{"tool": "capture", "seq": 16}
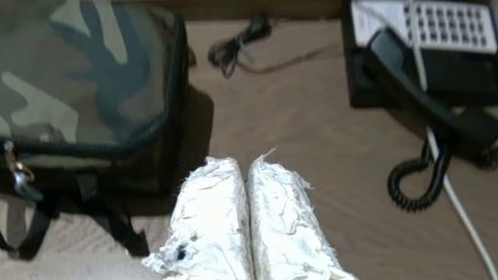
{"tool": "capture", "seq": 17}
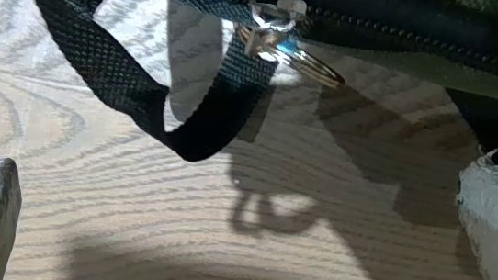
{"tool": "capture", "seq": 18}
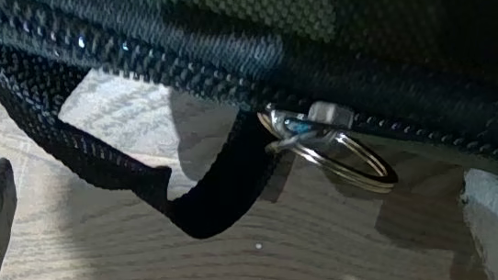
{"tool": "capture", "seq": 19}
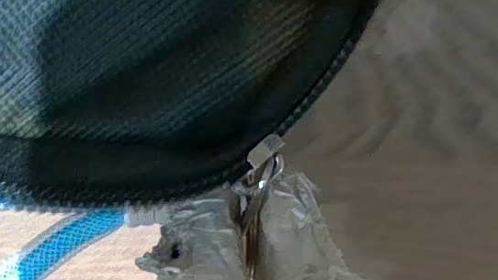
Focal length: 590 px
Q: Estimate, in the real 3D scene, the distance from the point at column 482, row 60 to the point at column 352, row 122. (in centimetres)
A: 6.4 cm.
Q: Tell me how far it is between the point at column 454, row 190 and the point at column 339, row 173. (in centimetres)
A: 6.2 cm.
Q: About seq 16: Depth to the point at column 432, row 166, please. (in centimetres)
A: 81.4 cm.
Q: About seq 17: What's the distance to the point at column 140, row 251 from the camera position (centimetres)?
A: 32.4 cm.
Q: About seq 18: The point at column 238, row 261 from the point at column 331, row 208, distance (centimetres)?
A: 4.9 cm.
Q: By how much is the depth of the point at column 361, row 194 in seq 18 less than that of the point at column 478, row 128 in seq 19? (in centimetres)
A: 4.5 cm.
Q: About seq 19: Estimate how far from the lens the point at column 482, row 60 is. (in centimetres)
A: 28.4 cm.
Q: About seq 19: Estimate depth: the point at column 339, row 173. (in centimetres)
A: 29.0 cm.
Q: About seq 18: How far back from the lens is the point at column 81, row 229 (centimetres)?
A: 27.3 cm.
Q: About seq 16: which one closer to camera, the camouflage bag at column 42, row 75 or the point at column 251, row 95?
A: The camouflage bag at column 42, row 75.
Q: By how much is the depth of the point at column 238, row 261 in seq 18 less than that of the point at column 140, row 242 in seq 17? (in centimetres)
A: 5.5 cm.
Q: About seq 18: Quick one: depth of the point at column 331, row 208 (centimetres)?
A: 25.5 cm.
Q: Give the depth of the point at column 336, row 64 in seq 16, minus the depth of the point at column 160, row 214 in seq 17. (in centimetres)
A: 57.8 cm.
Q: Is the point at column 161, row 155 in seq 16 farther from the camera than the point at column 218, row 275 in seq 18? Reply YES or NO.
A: YES.
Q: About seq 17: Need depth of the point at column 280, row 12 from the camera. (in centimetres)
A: 12.5 cm.
